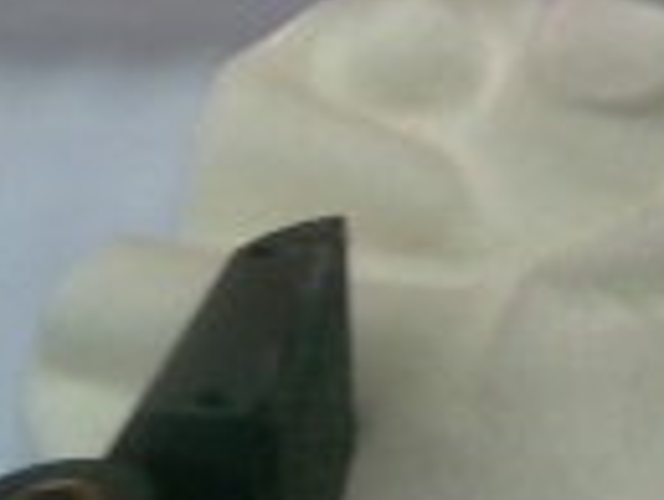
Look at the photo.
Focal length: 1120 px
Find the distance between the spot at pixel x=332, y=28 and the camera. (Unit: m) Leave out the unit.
0.129
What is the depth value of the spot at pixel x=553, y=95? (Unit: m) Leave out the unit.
0.114
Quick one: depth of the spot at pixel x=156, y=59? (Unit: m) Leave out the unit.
0.157
